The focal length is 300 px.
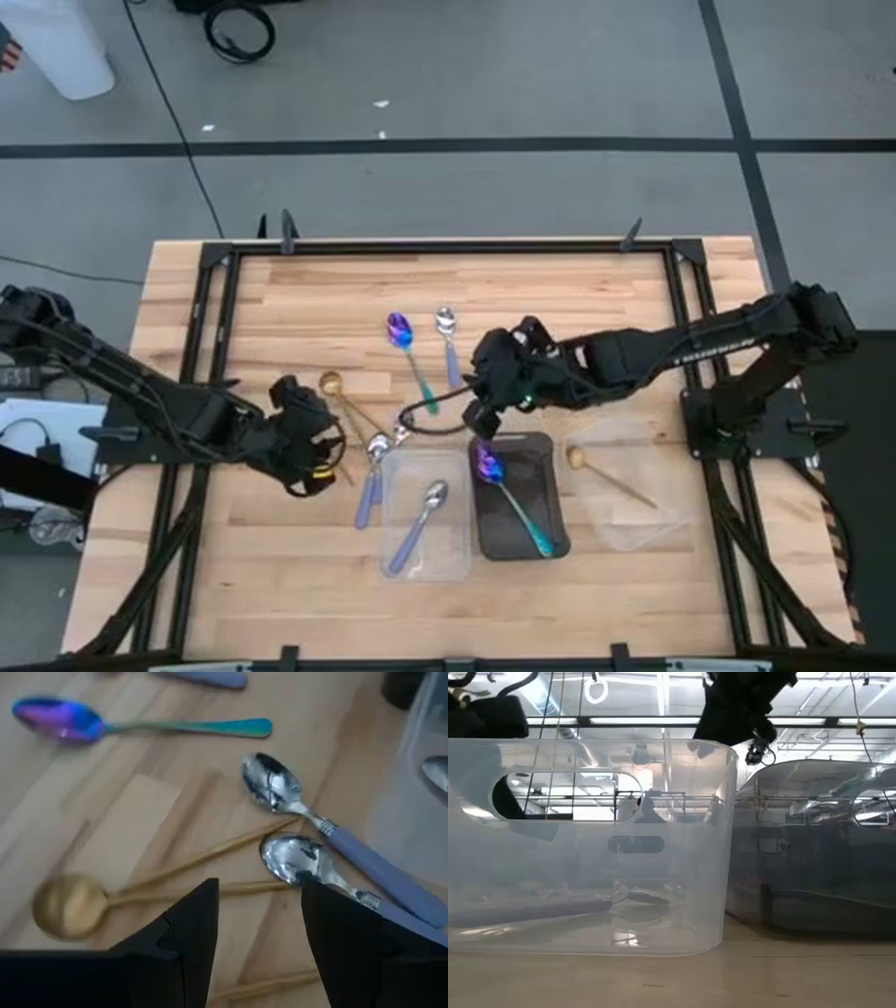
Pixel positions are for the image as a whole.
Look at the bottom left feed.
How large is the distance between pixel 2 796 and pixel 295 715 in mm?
246

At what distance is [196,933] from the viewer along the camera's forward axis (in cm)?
6.8

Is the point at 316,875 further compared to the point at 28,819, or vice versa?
the point at 28,819

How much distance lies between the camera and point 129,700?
0.277 metres

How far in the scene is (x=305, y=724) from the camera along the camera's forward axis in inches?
9.91

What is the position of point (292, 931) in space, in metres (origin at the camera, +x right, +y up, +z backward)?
(0.043, -0.057, -0.186)

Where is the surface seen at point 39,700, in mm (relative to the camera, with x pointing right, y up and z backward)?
(-146, 110, -244)

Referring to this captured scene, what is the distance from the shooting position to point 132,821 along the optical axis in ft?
0.740

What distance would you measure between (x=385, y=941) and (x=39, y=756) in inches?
11.22

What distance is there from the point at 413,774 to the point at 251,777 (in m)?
0.125

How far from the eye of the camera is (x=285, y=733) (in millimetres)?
249

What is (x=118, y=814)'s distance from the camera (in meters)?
0.229

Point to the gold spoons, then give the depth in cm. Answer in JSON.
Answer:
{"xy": [68, 904], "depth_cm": 18.3}

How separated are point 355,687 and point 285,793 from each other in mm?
136

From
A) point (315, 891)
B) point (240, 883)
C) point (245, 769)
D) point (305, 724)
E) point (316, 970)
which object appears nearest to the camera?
point (315, 891)

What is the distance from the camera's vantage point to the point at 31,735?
0.876 ft

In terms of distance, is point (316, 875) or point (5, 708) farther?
point (5, 708)

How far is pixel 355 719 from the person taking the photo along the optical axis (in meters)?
0.249
